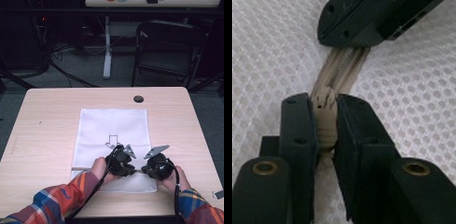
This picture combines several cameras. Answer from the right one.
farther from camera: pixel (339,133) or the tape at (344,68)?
the tape at (344,68)

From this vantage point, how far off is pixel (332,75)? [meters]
roughly 0.125 m

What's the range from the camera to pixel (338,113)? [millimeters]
roughly 93 mm

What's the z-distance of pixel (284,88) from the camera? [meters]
roughly 0.120 m

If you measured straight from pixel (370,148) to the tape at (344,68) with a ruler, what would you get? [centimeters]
roughly 6.3 cm

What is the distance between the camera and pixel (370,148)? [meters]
roughly 0.069 m

